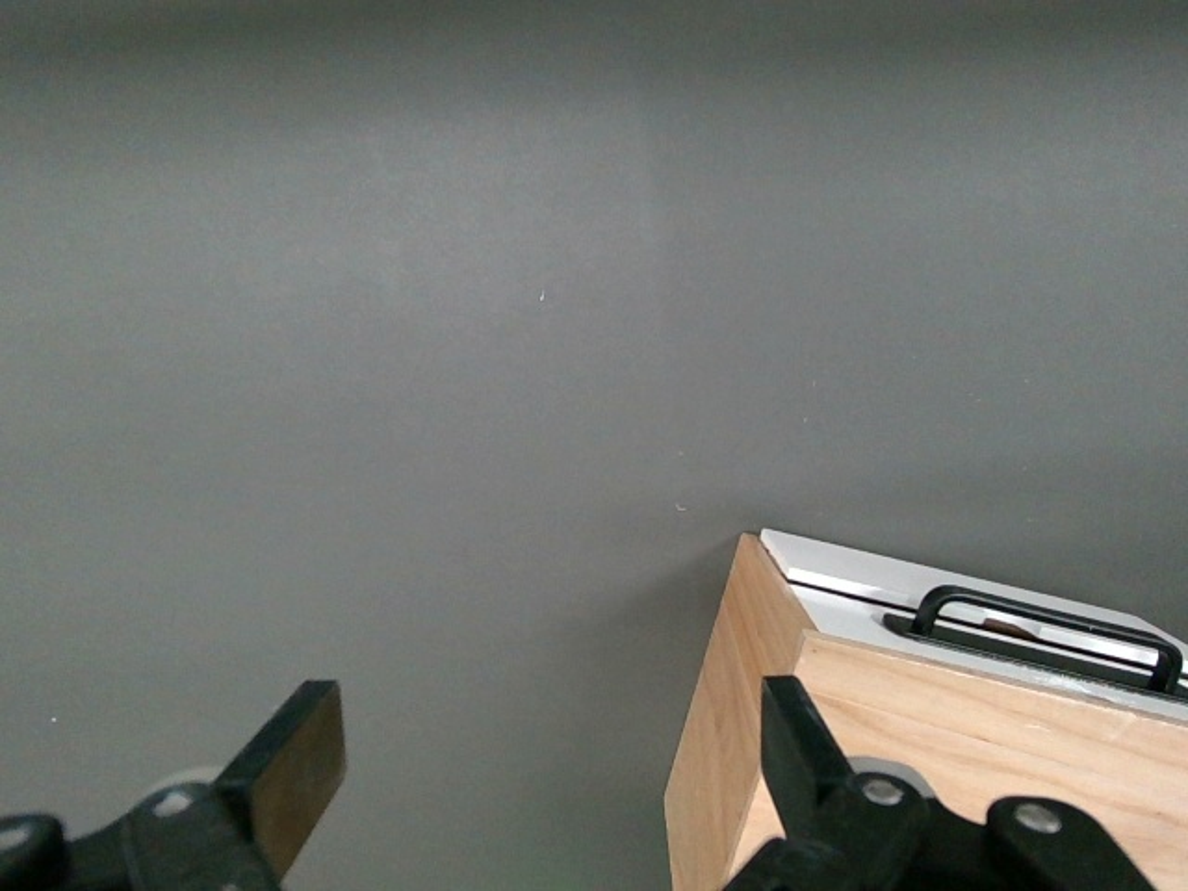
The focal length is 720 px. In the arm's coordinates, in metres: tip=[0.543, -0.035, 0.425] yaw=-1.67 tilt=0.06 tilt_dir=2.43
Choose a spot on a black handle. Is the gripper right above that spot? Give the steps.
Black handle: pixel (1083, 622)
Spot straight below the gripper: (605, 457)
Offset right in the picture ≈ 0.301 m
Offset up in the picture ≈ -0.089 m
Picture right, in the arm's axes = (cos(yaw), sin(yaw)) = (cos(-1.67), sin(-1.67)) = (-0.099, -0.995)
Picture up, in the arm's axes = (-sin(yaw), cos(yaw)) = (0.995, -0.099)
Move = offset right × picture right + offset up × picture up = 0.301 × (-0.099, -0.995) + (-0.089) × (0.995, -0.099) = (-0.118, -0.291) m
Target = tip + move = (0.543, -0.035) + (-0.118, -0.291) = (0.425, -0.326) m
Distance to move = √((-0.118)² + (-0.291)²) = 0.314 m
Lined up (within 0.02 m)? 0.314 ≥ 0.02, so no
